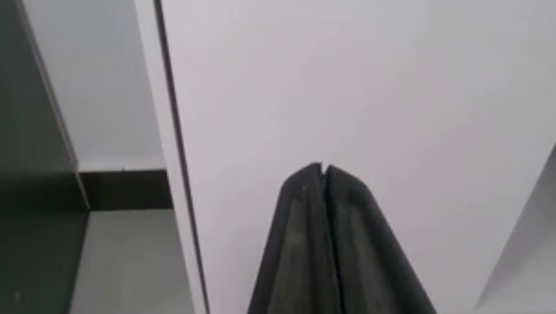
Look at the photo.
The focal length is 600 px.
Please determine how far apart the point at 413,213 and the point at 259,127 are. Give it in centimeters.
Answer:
14 cm or so.
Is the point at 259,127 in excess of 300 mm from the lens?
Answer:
yes
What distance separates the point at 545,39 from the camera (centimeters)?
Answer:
The camera is 34 cm from the point at 545,39.
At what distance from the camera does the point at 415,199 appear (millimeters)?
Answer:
About 425 mm from the camera.
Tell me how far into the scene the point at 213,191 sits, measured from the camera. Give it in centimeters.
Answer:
Roughly 41 cm.
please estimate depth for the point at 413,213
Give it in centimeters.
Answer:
It's roughly 44 cm from the lens.
